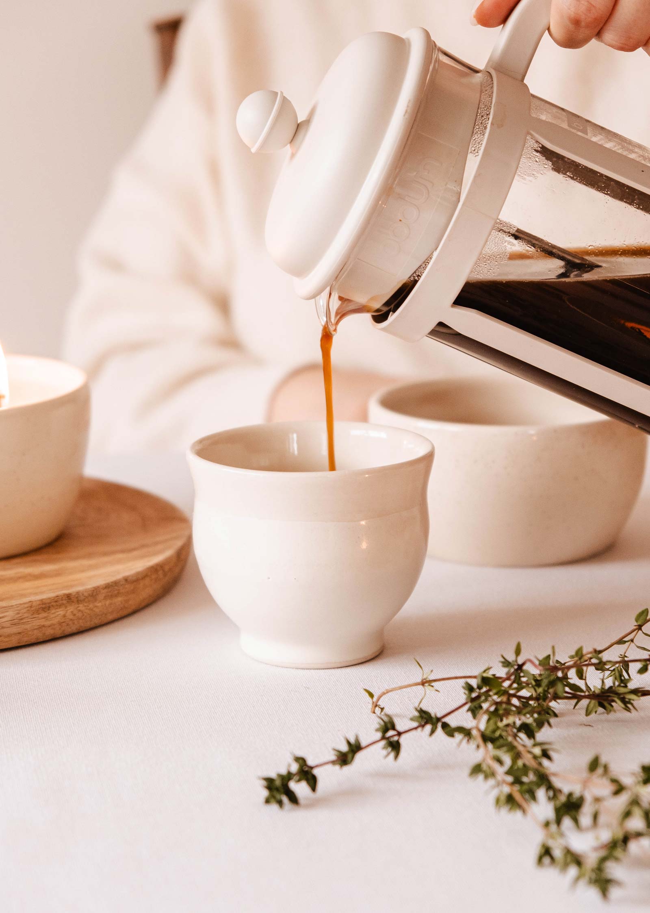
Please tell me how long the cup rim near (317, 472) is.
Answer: 0.089 meters
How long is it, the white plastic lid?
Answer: 0.095 meters
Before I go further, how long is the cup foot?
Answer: 0.049 meters
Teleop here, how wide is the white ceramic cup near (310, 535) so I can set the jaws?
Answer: 0.086 meters
